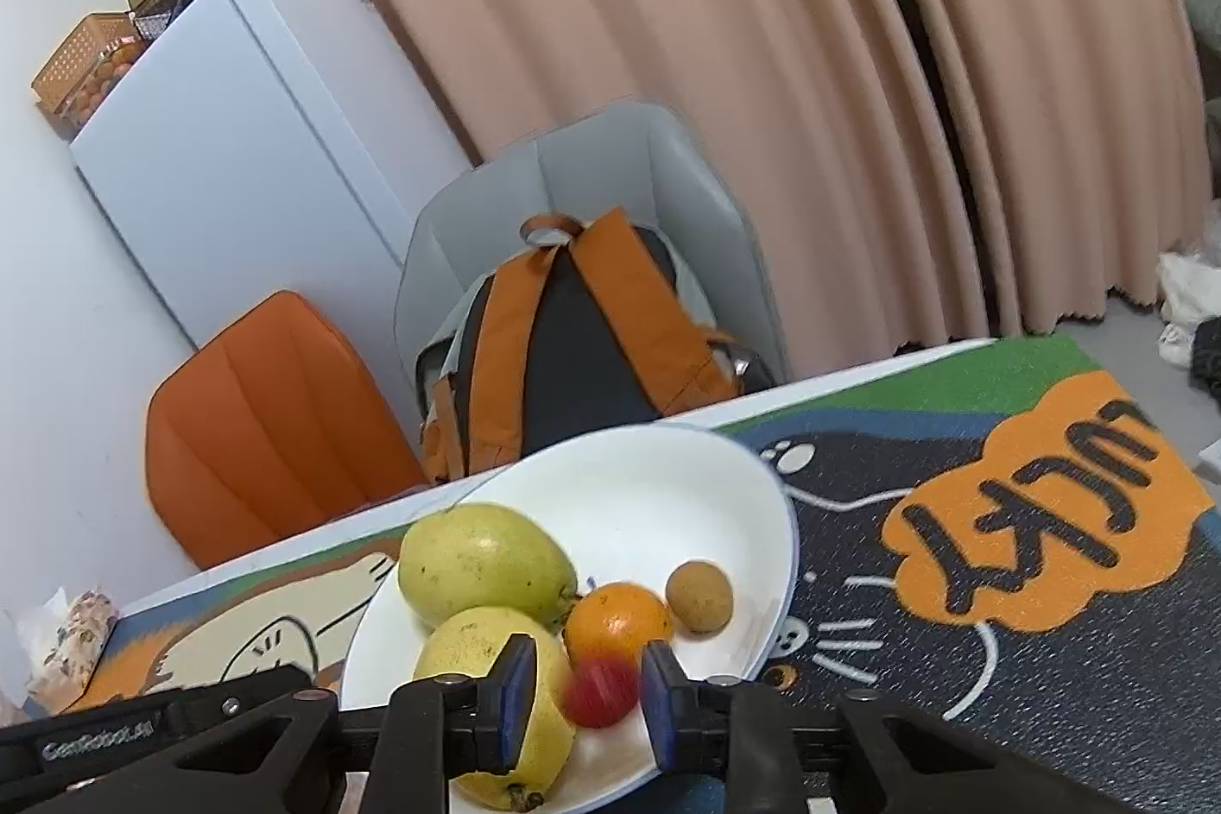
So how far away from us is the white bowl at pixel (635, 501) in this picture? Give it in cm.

30.5 cm or so.

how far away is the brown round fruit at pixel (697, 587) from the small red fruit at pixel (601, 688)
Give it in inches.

It comes to 2.1 in.

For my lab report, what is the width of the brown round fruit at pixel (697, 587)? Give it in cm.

Around 2.4 cm across.

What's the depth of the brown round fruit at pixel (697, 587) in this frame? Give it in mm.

About 234 mm from the camera.

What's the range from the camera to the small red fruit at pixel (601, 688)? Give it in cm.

Its depth is about 20.9 cm.

